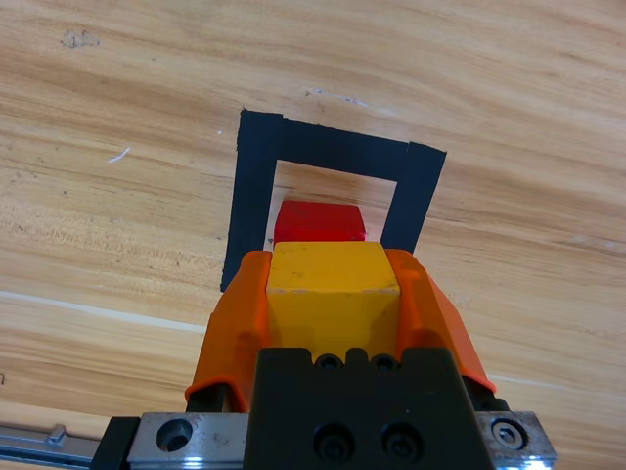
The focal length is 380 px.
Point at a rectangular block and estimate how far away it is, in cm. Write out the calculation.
Location: (334, 291)
Edge pixels: (268, 300), (398, 300)
Apparent span = 398 - 268 = 130 px
Actual span ≈ 3.8 cm
Distance = focal length · actual span / apparent span = 380 · 3.8 / 130 = 11.1 cm
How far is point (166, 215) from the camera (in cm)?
20.5
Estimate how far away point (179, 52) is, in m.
0.173
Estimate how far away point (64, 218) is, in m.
0.207
